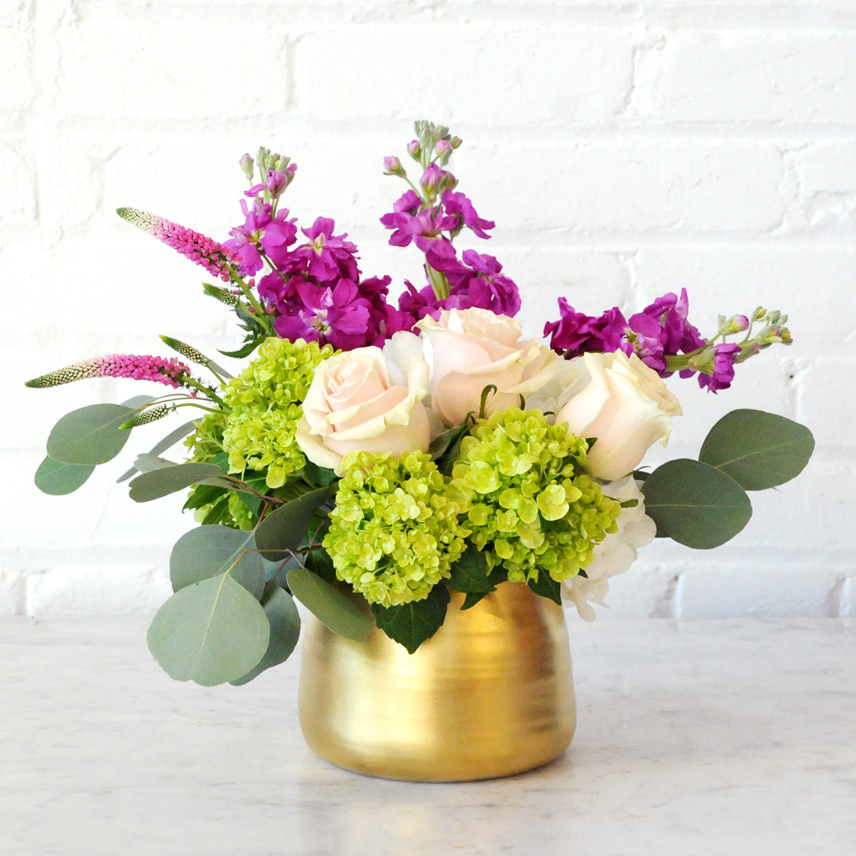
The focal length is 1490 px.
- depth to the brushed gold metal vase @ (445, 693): 69.4 centimeters
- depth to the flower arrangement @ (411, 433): 66.9 centimeters
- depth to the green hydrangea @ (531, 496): 64.7 centimeters
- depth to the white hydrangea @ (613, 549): 69.1 centimeters
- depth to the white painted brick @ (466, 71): 105.2 centimeters
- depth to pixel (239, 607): 65.4 centimeters
